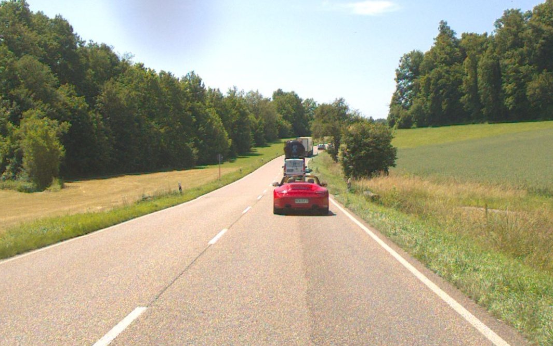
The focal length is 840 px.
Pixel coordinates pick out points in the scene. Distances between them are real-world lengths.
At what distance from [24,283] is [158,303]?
3436 mm

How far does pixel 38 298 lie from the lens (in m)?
11.0

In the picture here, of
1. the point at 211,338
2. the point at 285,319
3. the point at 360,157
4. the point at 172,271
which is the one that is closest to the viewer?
the point at 211,338

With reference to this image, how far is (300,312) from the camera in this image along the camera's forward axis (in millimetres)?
9251

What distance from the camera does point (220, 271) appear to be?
42.7 ft

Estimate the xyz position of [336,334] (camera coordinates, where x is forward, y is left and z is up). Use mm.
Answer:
(7963, -566, -1460)

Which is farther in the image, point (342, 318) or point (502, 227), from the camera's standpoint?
point (502, 227)

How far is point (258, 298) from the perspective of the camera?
33.6 ft

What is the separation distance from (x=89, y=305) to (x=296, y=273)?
359 centimetres

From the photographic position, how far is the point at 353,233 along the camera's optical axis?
20.6 meters

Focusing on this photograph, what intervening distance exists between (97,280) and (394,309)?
5.02m

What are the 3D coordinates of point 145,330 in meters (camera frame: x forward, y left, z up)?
(8.26, 1.27, -1.47)

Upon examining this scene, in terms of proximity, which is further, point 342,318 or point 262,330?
point 342,318

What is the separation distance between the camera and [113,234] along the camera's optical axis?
21921 mm

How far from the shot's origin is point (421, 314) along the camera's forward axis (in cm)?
900

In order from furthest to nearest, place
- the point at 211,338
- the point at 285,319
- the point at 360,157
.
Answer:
the point at 360,157 → the point at 285,319 → the point at 211,338

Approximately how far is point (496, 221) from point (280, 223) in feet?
25.6

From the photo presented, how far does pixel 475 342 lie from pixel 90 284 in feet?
20.4

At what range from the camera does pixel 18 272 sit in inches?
550

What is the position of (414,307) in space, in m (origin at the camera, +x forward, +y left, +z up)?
(9.49, -1.57, -1.45)

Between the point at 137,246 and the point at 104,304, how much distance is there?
26.6 feet

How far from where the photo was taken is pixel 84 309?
9.79 metres

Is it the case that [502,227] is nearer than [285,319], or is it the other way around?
[285,319]
